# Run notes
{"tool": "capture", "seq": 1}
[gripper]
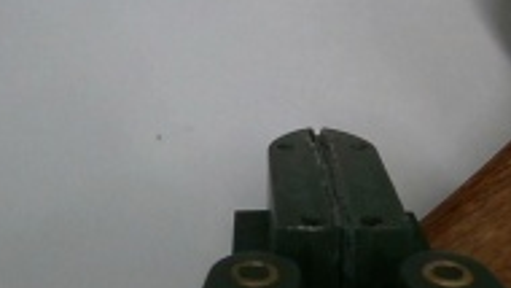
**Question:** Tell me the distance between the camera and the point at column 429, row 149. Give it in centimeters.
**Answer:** 12.6

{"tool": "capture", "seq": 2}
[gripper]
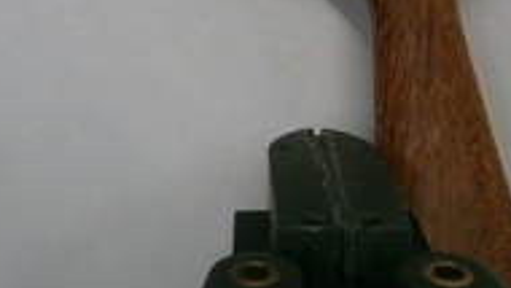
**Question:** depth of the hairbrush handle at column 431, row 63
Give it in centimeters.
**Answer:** 10.4

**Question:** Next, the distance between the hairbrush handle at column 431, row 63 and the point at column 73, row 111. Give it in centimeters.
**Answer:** 7.4

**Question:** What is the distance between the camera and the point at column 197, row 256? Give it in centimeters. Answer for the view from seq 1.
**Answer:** 11.9

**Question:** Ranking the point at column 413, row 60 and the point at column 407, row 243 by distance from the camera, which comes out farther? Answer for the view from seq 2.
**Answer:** point at column 413, row 60

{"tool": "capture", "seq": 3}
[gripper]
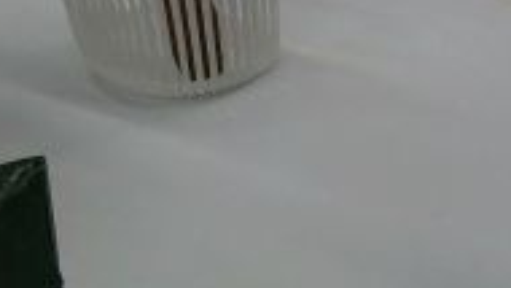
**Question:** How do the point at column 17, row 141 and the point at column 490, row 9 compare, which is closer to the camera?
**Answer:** point at column 17, row 141

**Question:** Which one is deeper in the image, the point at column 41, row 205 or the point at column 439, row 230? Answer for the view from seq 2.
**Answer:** point at column 41, row 205

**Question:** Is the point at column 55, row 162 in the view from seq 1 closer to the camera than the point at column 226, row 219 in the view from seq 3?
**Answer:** Yes

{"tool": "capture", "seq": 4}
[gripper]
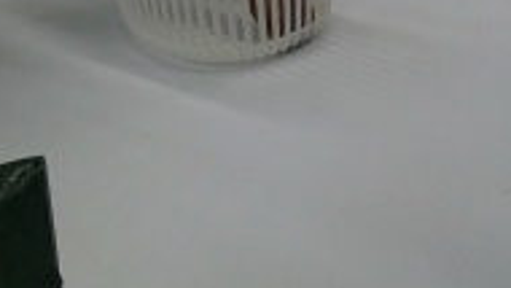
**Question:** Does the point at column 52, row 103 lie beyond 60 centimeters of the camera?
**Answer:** No

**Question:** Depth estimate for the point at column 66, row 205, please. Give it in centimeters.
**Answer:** 23.7

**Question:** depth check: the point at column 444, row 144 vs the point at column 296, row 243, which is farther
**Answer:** point at column 444, row 144

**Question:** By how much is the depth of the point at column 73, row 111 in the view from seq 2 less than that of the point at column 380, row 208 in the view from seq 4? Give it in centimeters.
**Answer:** 9.3

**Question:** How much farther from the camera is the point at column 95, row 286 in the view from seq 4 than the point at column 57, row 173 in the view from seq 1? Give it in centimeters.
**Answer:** 7.6

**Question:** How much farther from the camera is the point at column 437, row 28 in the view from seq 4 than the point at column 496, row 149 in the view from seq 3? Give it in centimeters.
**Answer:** 5.2

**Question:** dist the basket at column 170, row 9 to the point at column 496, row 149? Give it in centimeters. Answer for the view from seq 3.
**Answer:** 16.7

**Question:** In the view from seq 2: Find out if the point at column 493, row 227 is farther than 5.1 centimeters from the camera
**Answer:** Yes

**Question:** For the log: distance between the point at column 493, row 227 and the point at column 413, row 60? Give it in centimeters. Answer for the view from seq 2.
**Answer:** 3.4

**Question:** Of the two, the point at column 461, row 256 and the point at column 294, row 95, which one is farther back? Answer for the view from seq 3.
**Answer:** point at column 294, row 95

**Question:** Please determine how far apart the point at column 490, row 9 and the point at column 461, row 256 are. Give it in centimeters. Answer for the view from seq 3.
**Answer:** 22.4

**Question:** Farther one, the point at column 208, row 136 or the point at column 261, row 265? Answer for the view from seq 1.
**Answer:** point at column 208, row 136

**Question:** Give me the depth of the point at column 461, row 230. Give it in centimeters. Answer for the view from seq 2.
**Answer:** 8.8

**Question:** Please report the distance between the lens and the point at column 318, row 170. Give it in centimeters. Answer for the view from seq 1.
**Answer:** 9.0

